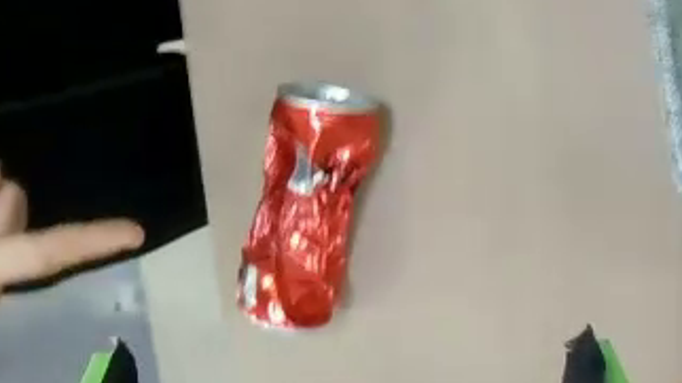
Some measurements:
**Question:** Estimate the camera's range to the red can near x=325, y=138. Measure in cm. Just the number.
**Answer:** 35.9

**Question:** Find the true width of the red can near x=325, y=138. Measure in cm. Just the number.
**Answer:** 4.6

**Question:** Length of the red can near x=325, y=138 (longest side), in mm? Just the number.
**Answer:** 128

